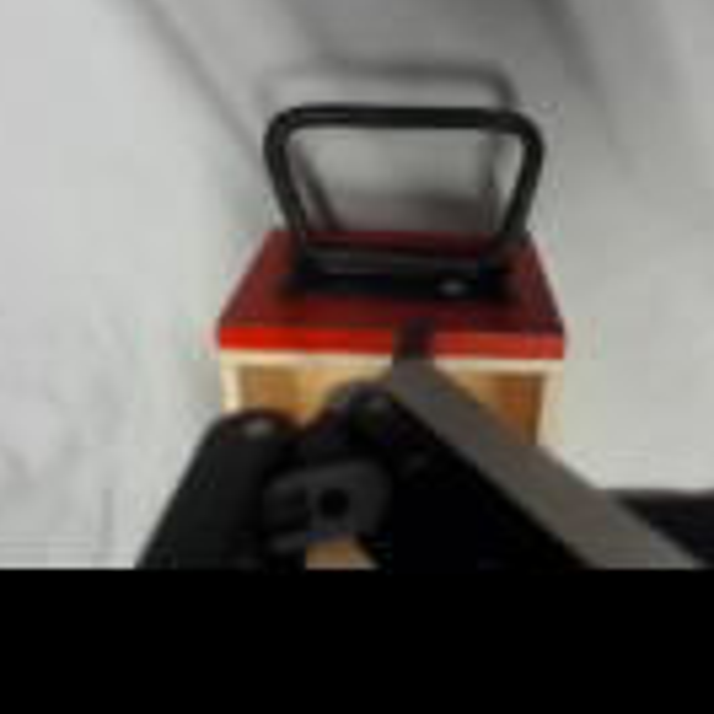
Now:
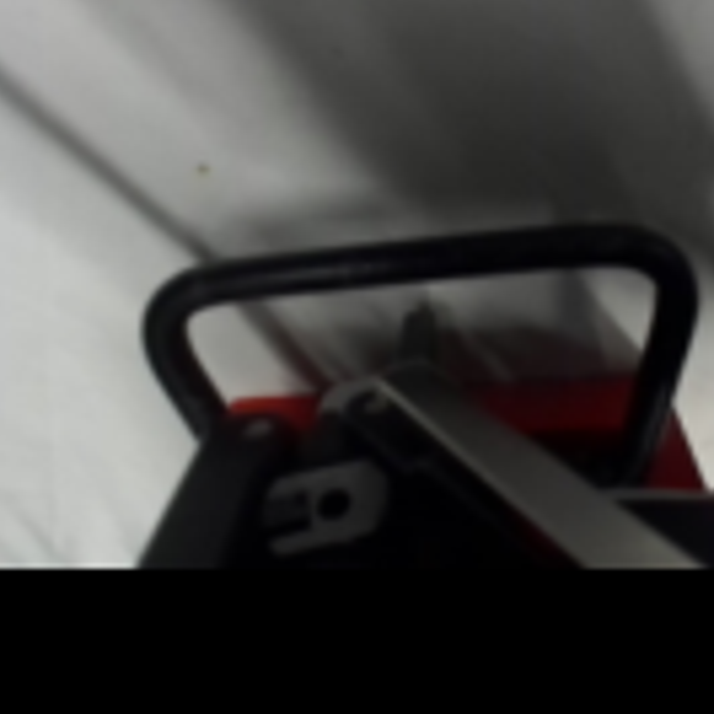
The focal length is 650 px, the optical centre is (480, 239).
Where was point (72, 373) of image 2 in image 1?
[179, 193]
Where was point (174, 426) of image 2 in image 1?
[230, 241]
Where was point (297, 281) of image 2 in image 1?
[348, 118]
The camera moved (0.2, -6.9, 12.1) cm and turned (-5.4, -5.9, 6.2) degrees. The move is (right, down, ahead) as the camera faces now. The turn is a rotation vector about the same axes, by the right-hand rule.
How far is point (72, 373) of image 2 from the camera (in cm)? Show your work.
In image 1: (179, 193)
Lens distortion: small
Corrected for the turn = (179, 193) rotated by (5.4, 5.9, -6.2) degrees = (248, 162)
Shift in y = 162 − 373 = -211 px
Pixels from centre = 162 − 239 = -77 px
Depth = (focal length × move down − pixels from centre × move ahead) ÷ shift = (650 × (-6.9) − (-77) × 12.1) ÷ (-211) = (-4485 − (-931.7)) ÷ (-211) = -3553.3 ÷ (-211) = 16.8 cm
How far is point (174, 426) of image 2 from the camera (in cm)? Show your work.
In image 1: (230, 241)
Lens distortion: small
Corrected for the turn = (230, 241) rotated by (5.4, 5.9, -6.2) degrees = (302, 203)
Shift in y = 203 − 426 = -223 px
Pixels from centre = 203 − 239 = -36 px
Depth = (focal length × move down − pixels from centre × move ahead) ÷ shift = (650 × (-6.9) − (-36) × 12.1) ÷ (-223) = (-4485 − (-435.6)) ÷ (-223) = -4049.4 ÷ (-223) = 18.2 cm
